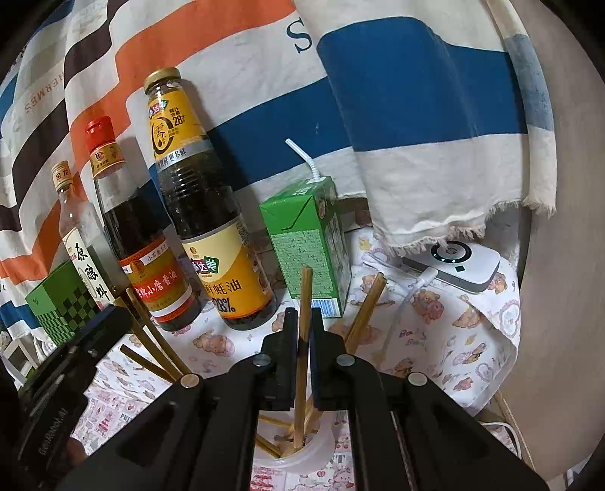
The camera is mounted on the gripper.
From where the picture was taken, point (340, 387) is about 2.8 inches away.
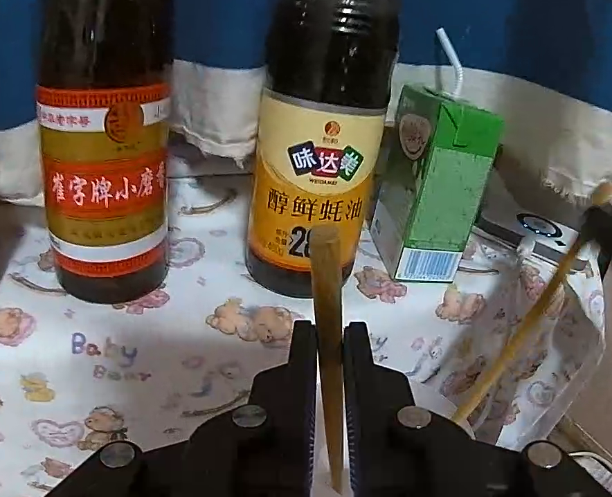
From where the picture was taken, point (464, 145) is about 8.1 inches away.
